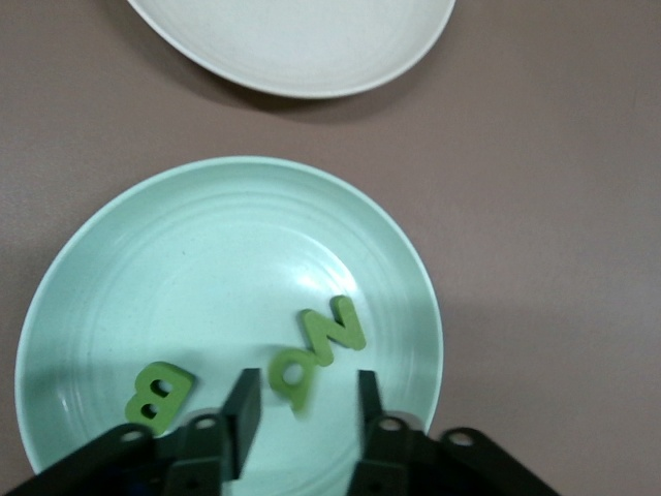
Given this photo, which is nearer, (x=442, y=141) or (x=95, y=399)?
(x=95, y=399)

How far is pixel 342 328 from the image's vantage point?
0.719 feet

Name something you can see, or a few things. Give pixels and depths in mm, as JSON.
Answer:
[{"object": "mint plate", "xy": [124, 258], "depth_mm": 188}]

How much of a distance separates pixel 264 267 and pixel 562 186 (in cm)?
21.5

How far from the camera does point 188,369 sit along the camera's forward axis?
202 mm

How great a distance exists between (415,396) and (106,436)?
0.508 ft

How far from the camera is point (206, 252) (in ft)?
0.676

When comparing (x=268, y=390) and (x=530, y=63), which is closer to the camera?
(x=268, y=390)

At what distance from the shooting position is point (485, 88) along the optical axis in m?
0.264

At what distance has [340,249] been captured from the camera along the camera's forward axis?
0.727ft

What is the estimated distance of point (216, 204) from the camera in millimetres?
201

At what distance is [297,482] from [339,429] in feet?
0.112

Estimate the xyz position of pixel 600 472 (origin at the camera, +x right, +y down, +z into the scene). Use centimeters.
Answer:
(18.7, 15.5, 27.9)

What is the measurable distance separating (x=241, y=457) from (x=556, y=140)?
0.920 ft

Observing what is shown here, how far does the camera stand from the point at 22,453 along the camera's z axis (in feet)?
0.609

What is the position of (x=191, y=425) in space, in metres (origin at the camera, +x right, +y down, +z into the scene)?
(-0.042, 0.051, 0.117)

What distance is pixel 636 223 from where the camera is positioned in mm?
298

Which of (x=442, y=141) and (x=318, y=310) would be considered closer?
(x=318, y=310)
